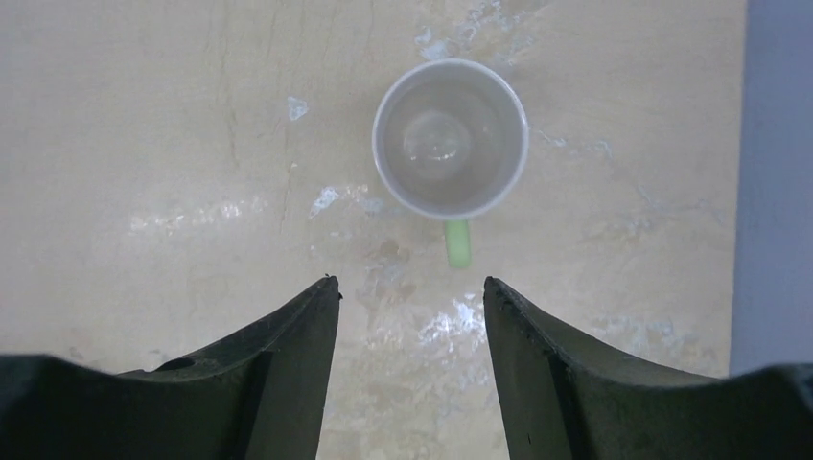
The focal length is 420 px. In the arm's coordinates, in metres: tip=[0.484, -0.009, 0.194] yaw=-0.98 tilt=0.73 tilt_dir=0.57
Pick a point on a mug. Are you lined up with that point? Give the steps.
Mug: pixel (451, 139)
Going straight down, the gripper lands at: (406, 250)
Gap right in the picture ≈ 0.032 m
Gap up in the picture ≈ 0.084 m
Picture right, in the arm's axes = (cos(yaw), sin(yaw)) = (cos(-0.98), sin(-0.98)) = (0.557, -0.830)
Picture up, in the arm's axes = (-sin(yaw), cos(yaw)) = (0.830, 0.557)
Move = gap right × picture right + gap up × picture up = 0.032 × (0.557, -0.830) + 0.084 × (0.830, 0.557) = (0.088, 0.020) m
Goal = tip + move = (0.484, -0.009) + (0.088, 0.020) = (0.572, 0.011) m
Distance to move = √(0.088² + 0.020²) = 0.090 m
Lined up (within 0.02 m)? 0.090 ≥ 0.02, so no
